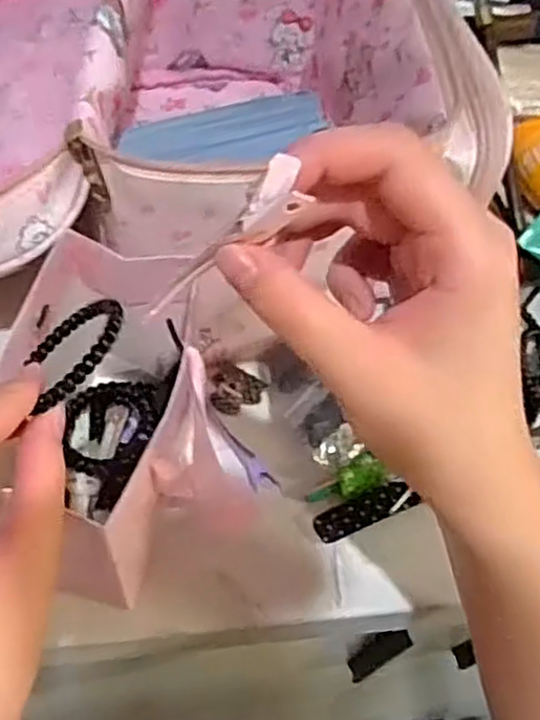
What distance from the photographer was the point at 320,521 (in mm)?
362

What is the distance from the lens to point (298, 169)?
20.1 centimetres

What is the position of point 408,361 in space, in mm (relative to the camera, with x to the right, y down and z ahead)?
(37, 1, 213)

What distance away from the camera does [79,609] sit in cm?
32.4

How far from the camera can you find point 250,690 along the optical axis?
1.30 meters

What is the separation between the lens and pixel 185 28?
494 millimetres

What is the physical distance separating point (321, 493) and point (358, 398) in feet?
0.53

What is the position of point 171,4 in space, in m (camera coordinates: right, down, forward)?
(-0.066, -0.226, 0.481)

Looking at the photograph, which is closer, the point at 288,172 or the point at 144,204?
the point at 288,172

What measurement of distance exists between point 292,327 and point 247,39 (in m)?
0.35

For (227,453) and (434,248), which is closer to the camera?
(434,248)

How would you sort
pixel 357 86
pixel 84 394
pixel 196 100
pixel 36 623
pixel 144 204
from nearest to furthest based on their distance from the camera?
pixel 36 623 → pixel 144 204 → pixel 84 394 → pixel 357 86 → pixel 196 100

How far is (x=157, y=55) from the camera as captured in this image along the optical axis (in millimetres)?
510

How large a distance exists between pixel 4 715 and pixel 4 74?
32.3cm

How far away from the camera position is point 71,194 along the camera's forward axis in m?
0.31

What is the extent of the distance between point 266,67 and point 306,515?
31.0cm

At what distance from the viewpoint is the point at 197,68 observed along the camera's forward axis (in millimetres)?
520

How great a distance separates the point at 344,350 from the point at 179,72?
1.227 feet

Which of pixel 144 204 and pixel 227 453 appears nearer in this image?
pixel 144 204

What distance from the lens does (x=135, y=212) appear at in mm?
306

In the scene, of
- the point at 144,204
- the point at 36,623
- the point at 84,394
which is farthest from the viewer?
the point at 84,394

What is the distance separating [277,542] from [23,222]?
0.19 m

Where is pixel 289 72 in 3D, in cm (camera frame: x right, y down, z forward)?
(1.0, -19.0, 51.0)
